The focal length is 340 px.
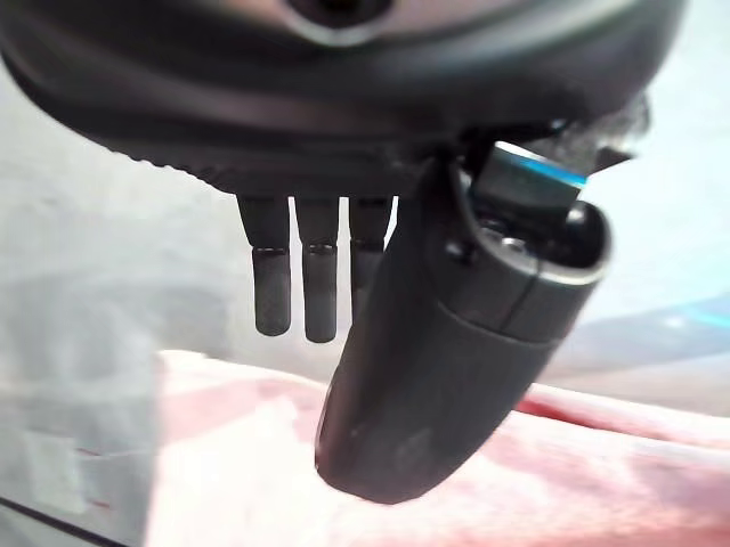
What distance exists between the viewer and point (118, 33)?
0.040 meters

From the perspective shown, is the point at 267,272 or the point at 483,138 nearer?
the point at 483,138

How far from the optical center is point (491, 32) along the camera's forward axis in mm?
37

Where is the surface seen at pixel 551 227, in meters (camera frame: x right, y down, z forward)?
(0.028, -0.009, 0.051)

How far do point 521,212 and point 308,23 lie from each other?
3.7 cm

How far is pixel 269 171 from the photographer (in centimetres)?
6.2

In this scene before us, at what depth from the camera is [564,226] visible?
0.169ft

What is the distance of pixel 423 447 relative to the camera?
0.073 meters

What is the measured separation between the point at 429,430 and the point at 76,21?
0.272ft

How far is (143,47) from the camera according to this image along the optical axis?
41mm

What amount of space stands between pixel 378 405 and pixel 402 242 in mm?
34

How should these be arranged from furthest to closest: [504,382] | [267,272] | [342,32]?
[267,272]
[504,382]
[342,32]

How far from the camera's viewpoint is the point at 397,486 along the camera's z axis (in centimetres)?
8.3

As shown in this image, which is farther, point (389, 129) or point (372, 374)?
point (372, 374)

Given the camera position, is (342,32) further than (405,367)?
No

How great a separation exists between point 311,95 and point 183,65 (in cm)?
1.6

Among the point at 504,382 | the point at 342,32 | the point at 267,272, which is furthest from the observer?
the point at 267,272

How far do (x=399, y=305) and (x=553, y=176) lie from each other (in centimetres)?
3.1

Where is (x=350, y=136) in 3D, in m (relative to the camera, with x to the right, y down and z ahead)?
(-0.002, -0.022, 0.049)

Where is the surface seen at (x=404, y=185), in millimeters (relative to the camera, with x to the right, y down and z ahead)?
(7, -19, 64)

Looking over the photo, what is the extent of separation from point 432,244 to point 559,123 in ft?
0.076

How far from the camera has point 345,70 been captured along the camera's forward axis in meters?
0.041

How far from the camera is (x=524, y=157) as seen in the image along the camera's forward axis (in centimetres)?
4.6
